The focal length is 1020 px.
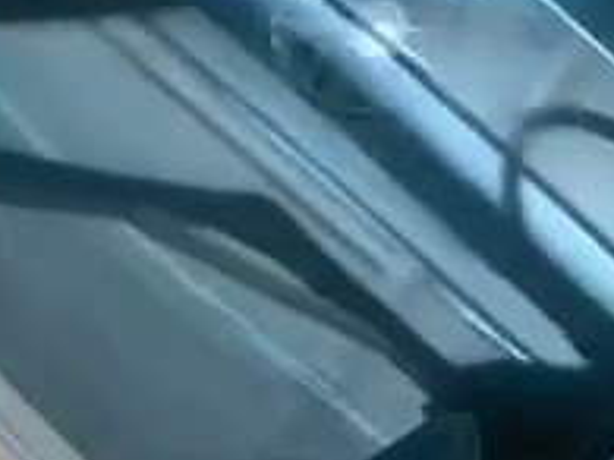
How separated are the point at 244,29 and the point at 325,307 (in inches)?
1.68

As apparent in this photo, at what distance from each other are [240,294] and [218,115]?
0.027m

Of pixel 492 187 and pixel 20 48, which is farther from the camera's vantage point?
pixel 20 48

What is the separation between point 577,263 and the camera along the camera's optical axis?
13.2 cm

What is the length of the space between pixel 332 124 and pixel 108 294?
0.143 ft

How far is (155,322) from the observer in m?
0.161

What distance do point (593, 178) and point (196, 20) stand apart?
0.214 ft

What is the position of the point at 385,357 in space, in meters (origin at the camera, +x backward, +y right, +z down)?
(-0.144, 0.011, 0.018)

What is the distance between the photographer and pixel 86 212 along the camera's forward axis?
16.9cm

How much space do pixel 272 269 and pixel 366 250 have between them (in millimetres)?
15

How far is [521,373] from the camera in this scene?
0.134 m

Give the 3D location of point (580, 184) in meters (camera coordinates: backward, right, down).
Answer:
(-0.132, 0.036, -0.006)

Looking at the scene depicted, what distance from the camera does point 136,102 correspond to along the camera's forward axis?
16.6cm

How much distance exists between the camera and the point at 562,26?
135 millimetres

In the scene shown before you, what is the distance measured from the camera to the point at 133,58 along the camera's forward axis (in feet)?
0.547

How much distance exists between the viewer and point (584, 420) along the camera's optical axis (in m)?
0.130

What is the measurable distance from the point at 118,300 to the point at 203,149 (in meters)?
0.026

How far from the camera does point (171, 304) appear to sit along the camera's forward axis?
160mm

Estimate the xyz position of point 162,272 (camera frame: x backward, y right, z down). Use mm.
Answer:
(-161, -20, 6)
